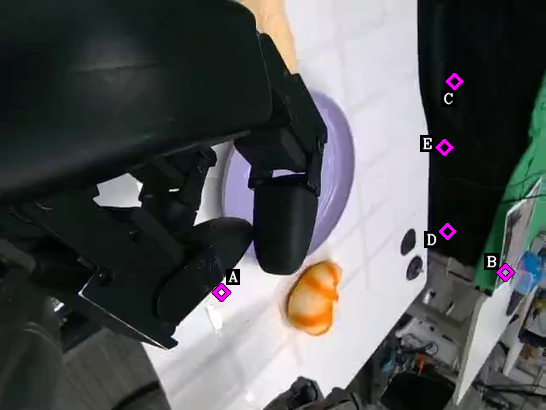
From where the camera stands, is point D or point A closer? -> point A
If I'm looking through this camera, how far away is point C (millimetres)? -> 779 millimetres
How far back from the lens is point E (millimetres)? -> 836 millimetres
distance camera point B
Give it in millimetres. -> 854 millimetres
